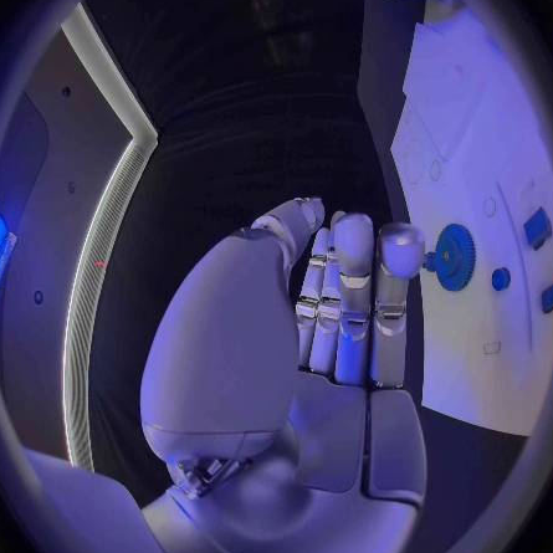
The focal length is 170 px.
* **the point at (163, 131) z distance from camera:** 47.5 inches.
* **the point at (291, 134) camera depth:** 32.2 inches.
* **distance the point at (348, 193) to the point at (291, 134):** 17.0 inches.
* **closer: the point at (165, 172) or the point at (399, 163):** The point at (399, 163).
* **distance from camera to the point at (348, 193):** 27.3 inches.
